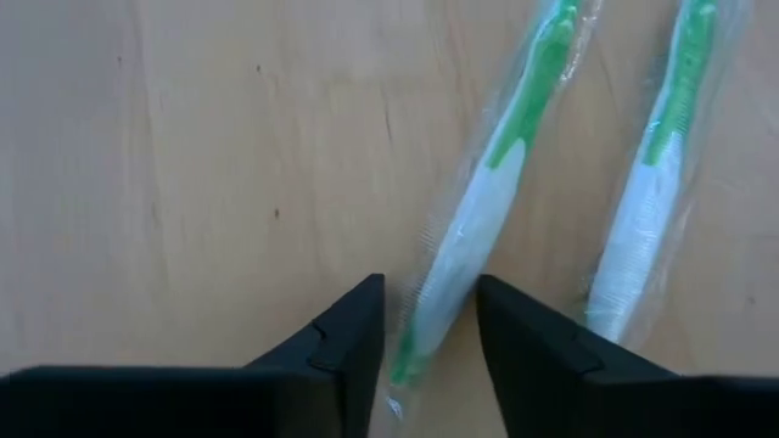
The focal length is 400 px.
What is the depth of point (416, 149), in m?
0.116
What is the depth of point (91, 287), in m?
0.118
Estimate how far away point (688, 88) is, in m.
0.108
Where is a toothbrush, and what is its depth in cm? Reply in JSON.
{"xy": [648, 201], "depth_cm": 10.4}
